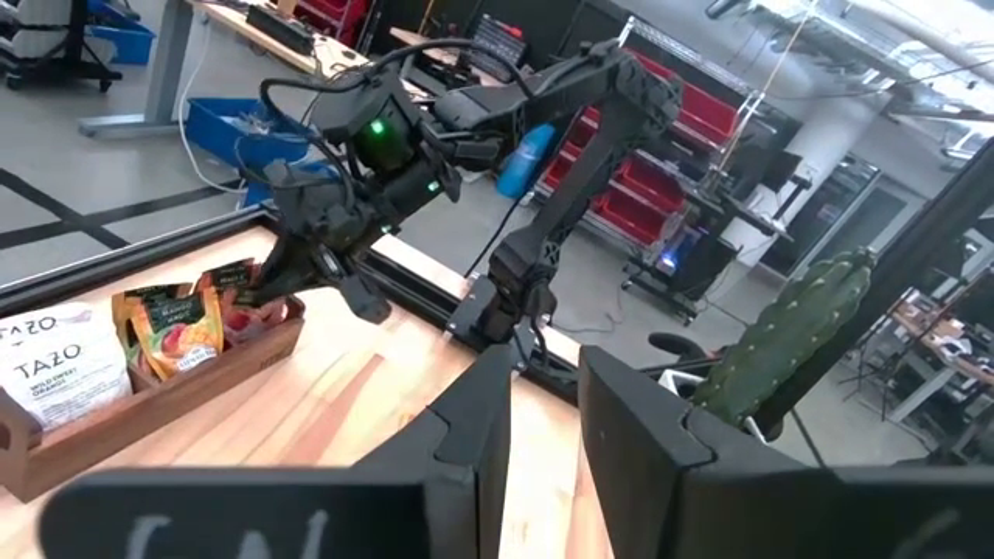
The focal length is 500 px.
Prompt: Which direction in the image, down or up, should the packet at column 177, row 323 be moved toward the wooden tray at column 42, row 457?
(A) up
(B) down
Response: (B)

Prompt: Which direction, right or left, takes the gripper closer to the wooden tray at column 42, row 457?
(A) right
(B) left
Response: (B)

Prompt: Please say which way the packet must be moved horizontally for it to be centred in this photo.
(A) right
(B) left
Response: (A)

